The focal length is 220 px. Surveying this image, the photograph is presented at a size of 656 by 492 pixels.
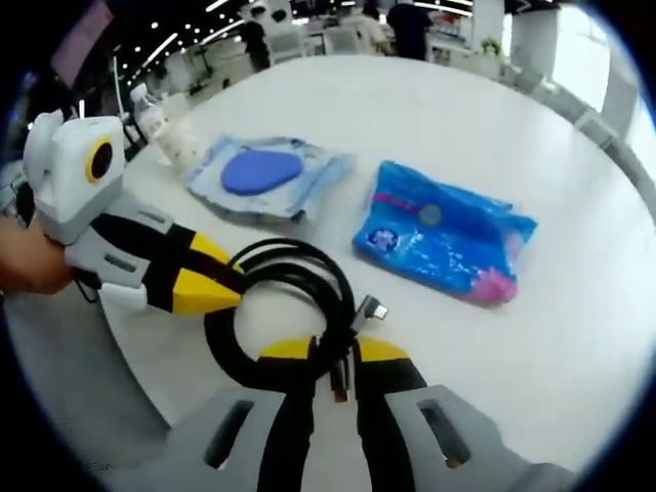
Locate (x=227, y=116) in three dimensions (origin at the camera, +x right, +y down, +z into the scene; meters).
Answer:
(-0.242, -0.293, 0.399)

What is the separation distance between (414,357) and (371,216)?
0.346ft

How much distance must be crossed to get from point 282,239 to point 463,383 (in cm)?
16.9

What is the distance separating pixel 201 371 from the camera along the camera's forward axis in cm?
12.1

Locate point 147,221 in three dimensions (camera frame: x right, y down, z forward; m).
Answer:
(-0.135, -0.015, 0.116)

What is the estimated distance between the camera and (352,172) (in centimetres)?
21.6

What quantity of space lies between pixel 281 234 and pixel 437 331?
14.3 centimetres

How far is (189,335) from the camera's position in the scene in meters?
0.137

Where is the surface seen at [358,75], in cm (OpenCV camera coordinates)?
(7.4, -46.5, 46.9)

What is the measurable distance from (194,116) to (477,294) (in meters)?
0.776

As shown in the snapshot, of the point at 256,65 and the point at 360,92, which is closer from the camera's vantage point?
the point at 360,92

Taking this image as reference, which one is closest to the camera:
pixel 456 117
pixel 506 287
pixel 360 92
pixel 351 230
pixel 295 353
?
pixel 295 353

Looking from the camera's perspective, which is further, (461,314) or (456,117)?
(456,117)

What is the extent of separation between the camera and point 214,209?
0.214 metres

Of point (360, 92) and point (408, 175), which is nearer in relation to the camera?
point (408, 175)

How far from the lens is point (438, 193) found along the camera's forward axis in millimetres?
138

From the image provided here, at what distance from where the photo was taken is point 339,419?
10.0 cm

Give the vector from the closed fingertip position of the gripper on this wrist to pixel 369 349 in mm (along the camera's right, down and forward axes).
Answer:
(6, -7, -37)

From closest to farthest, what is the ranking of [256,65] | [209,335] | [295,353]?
[295,353]
[209,335]
[256,65]

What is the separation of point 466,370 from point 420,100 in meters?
0.428

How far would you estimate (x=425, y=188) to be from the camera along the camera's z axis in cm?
13.9

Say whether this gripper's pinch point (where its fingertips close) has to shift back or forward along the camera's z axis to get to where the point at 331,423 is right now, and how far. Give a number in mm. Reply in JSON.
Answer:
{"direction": "back", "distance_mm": 29}

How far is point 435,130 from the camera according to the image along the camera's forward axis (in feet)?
0.842

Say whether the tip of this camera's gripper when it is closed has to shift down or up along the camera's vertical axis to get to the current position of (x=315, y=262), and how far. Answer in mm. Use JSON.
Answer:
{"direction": "up", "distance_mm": 40}

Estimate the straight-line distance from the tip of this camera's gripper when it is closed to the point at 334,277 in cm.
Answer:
4.2

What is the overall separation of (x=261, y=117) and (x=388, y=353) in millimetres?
417

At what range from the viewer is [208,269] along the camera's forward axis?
0.135 m
